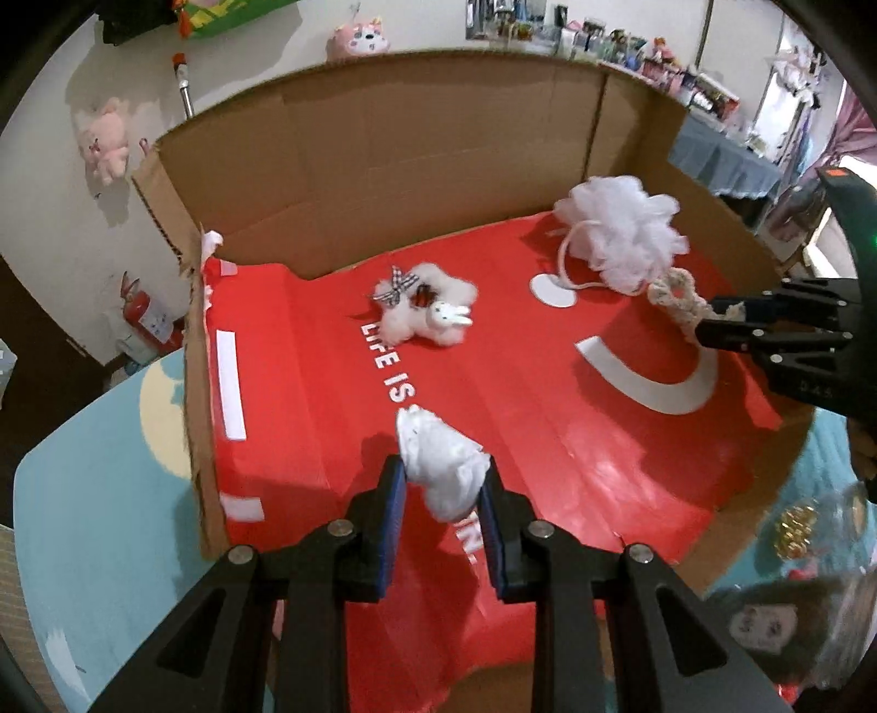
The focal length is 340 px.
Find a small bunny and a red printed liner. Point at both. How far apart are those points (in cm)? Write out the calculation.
Small bunny: at (425, 310), depth: about 18.0 cm
Red printed liner: at (548, 439), depth: about 16.3 cm
Gap in the image plane: about 9.3 cm
Depth gap = 18.0 - 16.3 = 1.7 cm
Straight-line distance = sqrt(gap in the image plane^2 + depth gap^2) = sqrt(9.3^2 + 1.7^2) = 9.5 cm
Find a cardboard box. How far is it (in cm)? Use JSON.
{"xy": [384, 165], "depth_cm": 16.5}
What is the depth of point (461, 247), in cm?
22.7
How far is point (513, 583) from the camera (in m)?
0.065
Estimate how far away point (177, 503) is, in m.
0.144
